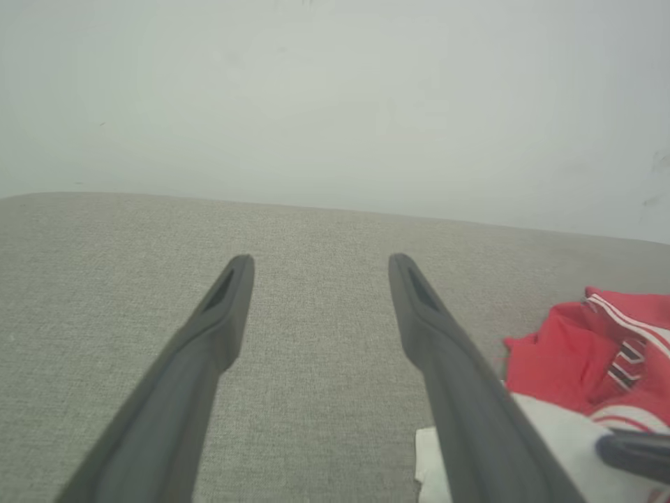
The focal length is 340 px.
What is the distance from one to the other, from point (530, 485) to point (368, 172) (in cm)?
59.8

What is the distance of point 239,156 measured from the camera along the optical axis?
58.5 cm

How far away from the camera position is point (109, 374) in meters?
0.211

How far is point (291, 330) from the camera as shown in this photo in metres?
0.260

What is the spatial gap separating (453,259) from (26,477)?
37.3 centimetres

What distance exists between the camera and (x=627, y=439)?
0.143 meters

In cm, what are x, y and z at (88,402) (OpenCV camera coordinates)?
(-14.4, 8.8, 19.5)

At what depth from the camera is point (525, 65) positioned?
0.542 m

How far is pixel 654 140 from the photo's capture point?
628 millimetres

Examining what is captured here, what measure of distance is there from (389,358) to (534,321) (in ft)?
0.498

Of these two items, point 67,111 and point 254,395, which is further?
point 67,111

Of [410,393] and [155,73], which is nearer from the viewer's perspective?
[410,393]

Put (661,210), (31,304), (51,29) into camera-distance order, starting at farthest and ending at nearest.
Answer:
(661,210) > (51,29) > (31,304)

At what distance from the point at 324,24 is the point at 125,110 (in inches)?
13.49

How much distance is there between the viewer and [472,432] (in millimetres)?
59

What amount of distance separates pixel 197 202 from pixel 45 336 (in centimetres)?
25.2

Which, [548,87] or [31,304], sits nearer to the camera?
[31,304]

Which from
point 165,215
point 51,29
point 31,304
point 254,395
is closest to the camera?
point 254,395

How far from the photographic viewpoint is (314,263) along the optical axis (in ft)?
1.102

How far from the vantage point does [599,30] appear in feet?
1.707

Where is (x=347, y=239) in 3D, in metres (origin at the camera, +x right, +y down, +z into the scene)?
(0.013, -0.014, 0.387)

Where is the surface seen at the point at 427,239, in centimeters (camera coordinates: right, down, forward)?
(11.1, -1.4, 41.4)

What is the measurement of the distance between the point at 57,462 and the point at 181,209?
0.299 metres
